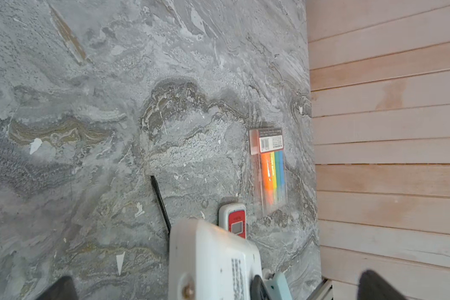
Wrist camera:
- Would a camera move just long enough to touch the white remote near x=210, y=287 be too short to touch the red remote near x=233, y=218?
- Yes.
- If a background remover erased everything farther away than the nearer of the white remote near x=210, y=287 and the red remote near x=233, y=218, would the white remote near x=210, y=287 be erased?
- No.
